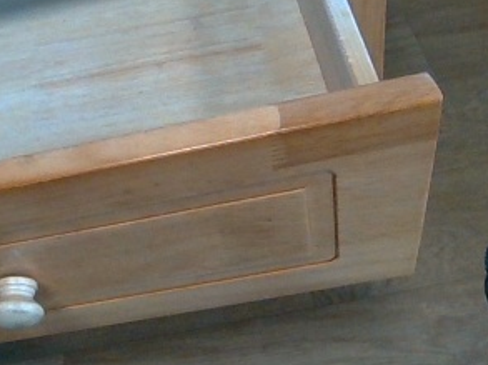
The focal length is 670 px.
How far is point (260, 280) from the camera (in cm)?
31.4
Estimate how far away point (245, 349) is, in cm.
60.6
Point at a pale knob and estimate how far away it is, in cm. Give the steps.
Location: (15, 304)
Endpoints: (15, 275), (15, 329)
Apparent size = 329 − 275 = 54 px
Actual size ≈ 2.2 cm
Depth = focal length × actual size / apparent size = 670 × 2.2 / 54 = 27.3 cm
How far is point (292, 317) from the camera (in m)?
0.615
